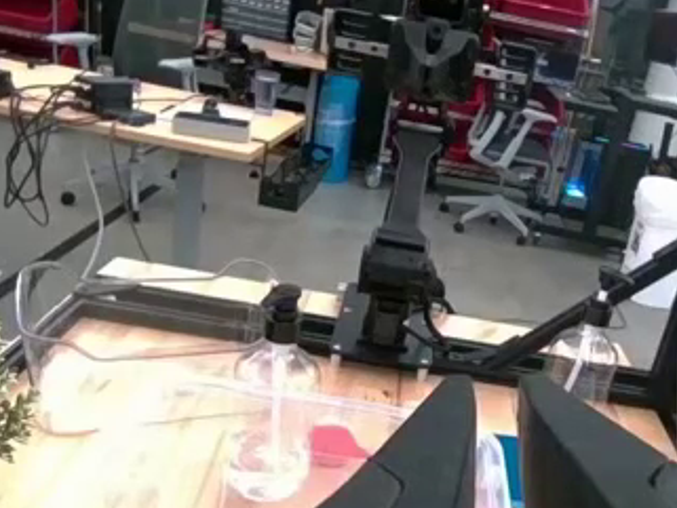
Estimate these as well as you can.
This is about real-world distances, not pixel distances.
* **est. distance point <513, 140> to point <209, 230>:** 1.83 m
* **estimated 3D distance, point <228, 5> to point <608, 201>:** 2.72 m
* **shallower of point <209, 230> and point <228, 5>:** Point <209, 230>
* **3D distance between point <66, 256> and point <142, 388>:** 2.45 m
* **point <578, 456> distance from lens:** 0.07 m
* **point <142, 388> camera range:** 0.73 m
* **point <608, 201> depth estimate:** 3.92 m
